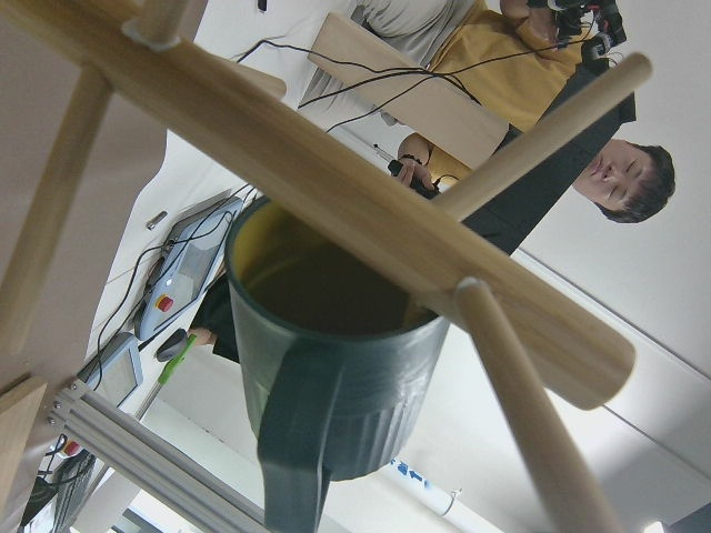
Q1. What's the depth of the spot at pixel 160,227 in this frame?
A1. approx. 86.2 cm

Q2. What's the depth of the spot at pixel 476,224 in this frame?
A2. approx. 102.7 cm

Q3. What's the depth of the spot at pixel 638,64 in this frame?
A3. approx. 14.9 cm

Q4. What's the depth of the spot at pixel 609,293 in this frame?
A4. approx. 234.3 cm

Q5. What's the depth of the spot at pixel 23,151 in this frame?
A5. approx. 32.0 cm

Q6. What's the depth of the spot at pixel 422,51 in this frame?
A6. approx. 131.4 cm

